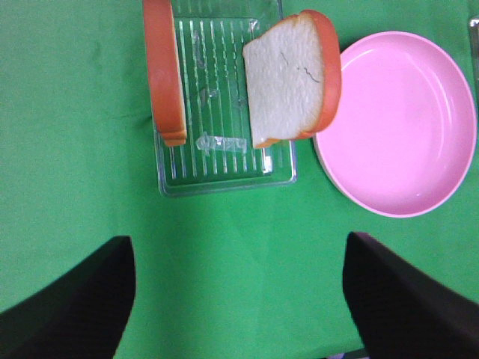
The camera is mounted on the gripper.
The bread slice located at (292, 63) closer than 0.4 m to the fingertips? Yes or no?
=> yes
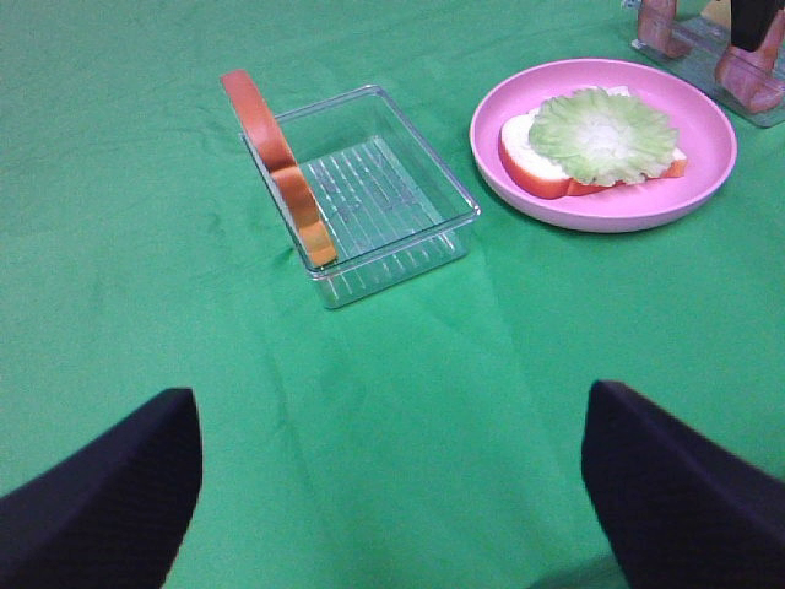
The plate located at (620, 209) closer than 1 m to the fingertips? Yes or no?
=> yes
